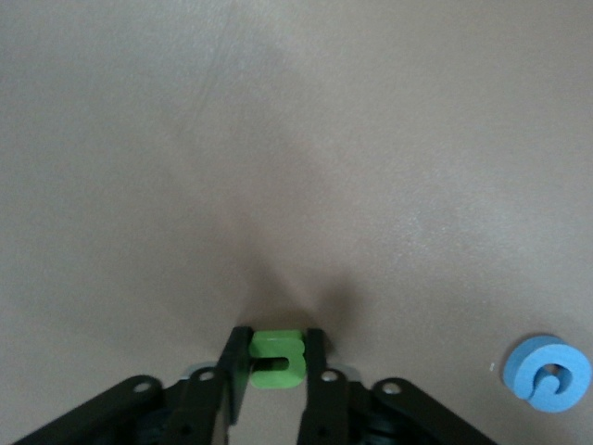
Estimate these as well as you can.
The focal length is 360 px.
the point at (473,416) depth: 160 millimetres.
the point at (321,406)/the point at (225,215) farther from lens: The point at (225,215).
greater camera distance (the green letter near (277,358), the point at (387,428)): The green letter near (277,358).
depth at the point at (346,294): 150 millimetres.
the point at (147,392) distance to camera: 107 millimetres.
